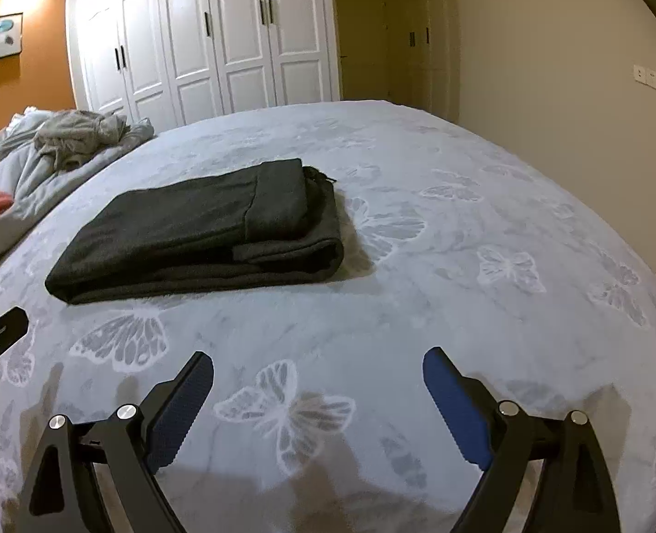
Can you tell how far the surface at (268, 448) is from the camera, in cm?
12.1 cm
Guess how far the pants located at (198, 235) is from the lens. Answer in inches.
8.3 in
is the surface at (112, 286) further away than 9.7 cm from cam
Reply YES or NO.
YES
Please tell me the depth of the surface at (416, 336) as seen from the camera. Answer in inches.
6.8 in
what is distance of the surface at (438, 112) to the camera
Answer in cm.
275.7 cm
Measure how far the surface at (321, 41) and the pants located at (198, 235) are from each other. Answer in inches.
84.7 in
